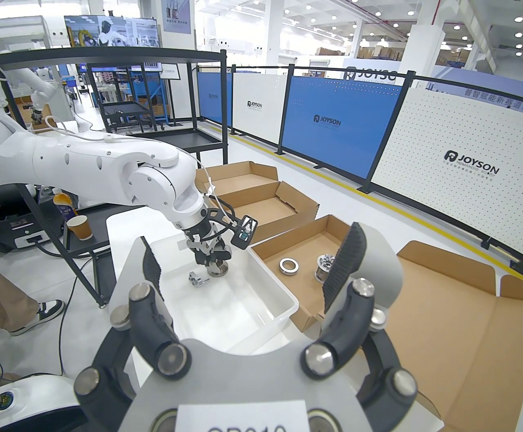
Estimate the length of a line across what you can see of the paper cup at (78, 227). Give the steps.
True span ≈ 10.5 cm
Edges: (75, 216), (83, 240)
Span in pixels = √((83 - 75)² + (240 - 216)²) = 25 px
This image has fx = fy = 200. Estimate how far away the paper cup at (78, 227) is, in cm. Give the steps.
Depth = focal length · true span / span in pixels = 200 · 10.5 / 25 = 84.0 cm
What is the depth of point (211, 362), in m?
0.057
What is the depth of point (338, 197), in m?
1.805
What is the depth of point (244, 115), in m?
2.992
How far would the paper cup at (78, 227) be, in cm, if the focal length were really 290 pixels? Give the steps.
Depth = focal length · true span / span in pixels = 290 · 10.5 / 25 = 121.8 cm
